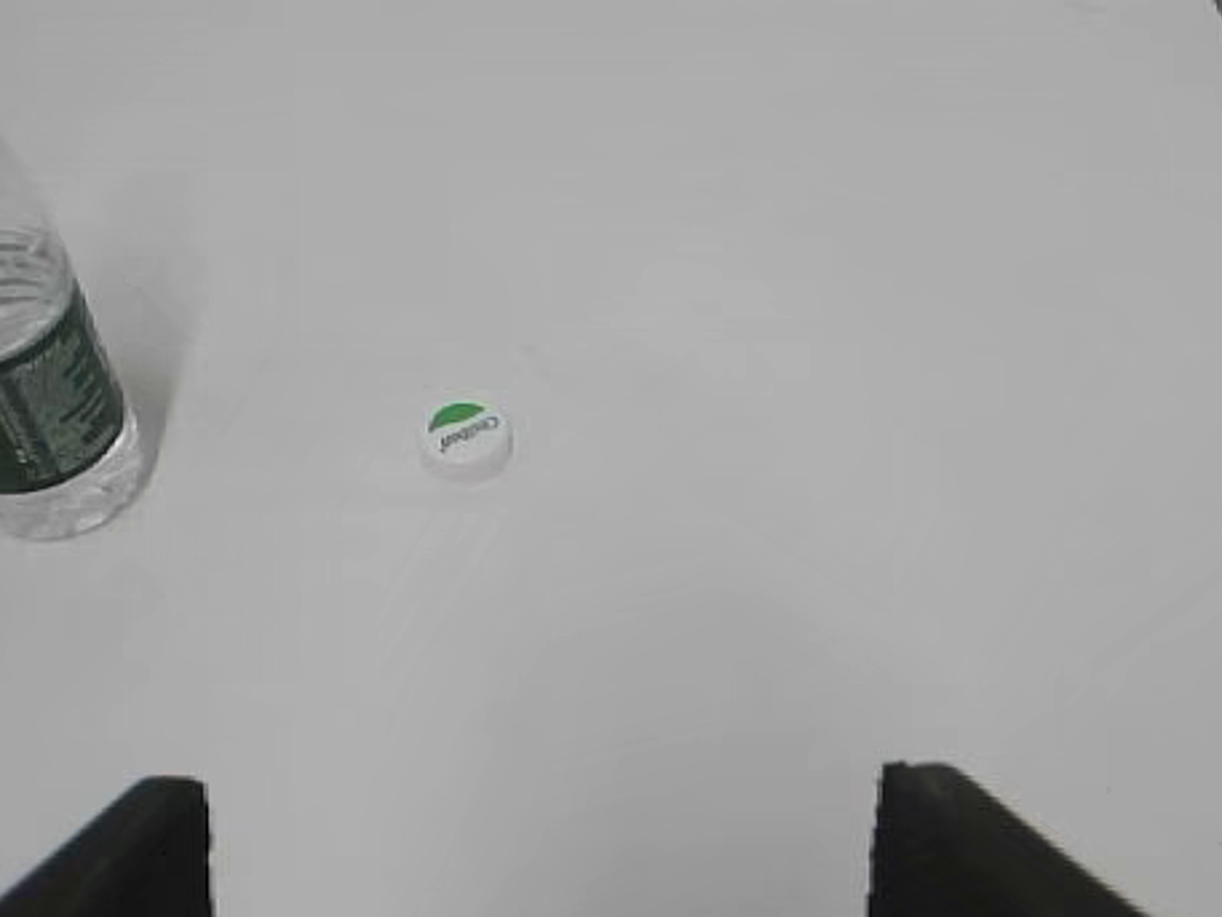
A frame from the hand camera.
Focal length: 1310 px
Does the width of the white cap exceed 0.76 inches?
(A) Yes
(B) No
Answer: A
